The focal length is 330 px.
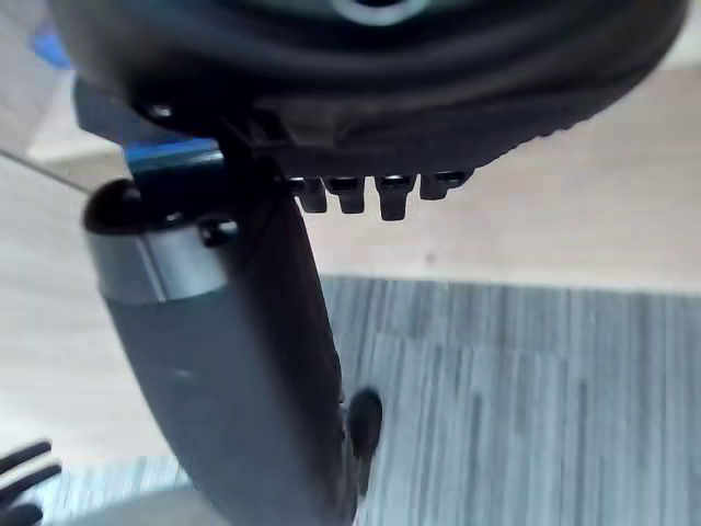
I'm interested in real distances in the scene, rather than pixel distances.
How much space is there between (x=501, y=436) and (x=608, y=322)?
0.780 feet

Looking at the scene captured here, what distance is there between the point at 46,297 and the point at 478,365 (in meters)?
0.639

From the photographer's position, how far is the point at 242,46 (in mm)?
43

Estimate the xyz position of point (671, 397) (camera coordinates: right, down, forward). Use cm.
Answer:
(42.8, 17.6, 44.1)

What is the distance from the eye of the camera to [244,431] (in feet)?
0.209

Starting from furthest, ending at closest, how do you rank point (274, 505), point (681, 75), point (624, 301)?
point (624, 301), point (681, 75), point (274, 505)

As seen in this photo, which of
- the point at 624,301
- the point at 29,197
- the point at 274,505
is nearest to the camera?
the point at 274,505

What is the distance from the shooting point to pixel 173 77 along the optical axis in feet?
0.152

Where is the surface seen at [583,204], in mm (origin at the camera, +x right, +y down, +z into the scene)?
(145, -41, 212)

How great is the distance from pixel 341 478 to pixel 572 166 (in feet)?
0.651

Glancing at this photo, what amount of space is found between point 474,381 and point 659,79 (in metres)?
0.484

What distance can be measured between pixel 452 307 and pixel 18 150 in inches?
25.66

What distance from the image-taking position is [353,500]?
100 millimetres

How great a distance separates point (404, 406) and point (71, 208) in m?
0.582

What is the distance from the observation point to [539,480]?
47.0 centimetres

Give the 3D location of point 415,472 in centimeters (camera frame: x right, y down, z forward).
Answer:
(9.4, 33.3, 53.5)

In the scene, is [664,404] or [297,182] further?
[664,404]

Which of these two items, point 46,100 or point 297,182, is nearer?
point 297,182

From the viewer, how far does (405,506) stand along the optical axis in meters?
0.526

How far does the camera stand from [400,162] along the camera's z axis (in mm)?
68

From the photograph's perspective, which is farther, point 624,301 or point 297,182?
point 624,301

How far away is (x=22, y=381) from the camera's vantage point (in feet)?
1.410

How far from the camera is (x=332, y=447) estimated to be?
0.079 meters
